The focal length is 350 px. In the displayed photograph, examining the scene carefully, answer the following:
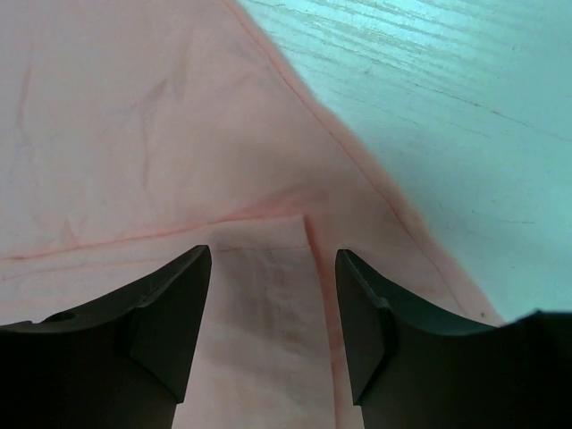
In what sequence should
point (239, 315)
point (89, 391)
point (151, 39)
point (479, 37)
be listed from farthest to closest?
point (239, 315) > point (151, 39) > point (479, 37) > point (89, 391)

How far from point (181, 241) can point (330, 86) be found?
10.4cm

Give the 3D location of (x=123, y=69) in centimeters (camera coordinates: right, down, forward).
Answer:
(-7.5, -6.9, 16.0)

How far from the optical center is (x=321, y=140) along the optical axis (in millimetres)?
151

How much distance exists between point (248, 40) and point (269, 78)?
0.017m

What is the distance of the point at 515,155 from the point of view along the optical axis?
13.7cm

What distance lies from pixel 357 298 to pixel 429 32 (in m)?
0.103

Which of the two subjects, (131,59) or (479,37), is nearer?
(479,37)

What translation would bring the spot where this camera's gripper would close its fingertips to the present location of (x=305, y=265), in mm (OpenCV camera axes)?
(15, 6, 20)

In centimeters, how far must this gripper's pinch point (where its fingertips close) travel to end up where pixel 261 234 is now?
2.3

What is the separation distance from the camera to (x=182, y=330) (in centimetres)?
11.2

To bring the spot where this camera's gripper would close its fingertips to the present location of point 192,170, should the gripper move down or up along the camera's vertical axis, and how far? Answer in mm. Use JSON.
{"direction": "up", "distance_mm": 40}

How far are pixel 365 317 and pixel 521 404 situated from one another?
0.056 meters

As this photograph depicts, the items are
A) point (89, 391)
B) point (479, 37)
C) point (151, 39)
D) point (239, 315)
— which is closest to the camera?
point (89, 391)

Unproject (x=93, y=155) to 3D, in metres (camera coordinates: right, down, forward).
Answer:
(-0.098, -0.032, 0.176)

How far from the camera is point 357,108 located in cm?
14.4

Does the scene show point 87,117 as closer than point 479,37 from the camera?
No

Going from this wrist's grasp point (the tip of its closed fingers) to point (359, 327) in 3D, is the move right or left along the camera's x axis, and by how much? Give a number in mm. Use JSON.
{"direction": "right", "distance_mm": 28}

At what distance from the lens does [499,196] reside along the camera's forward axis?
142mm

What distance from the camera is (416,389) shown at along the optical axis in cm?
6.3

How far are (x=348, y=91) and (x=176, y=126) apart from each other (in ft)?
0.260

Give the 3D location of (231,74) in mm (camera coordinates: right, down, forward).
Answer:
(-23, -63, 150)

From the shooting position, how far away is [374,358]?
8.6 cm

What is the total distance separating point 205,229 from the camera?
17.5 cm

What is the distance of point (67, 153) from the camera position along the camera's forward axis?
0.179 metres

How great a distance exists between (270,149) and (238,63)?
3.9 cm
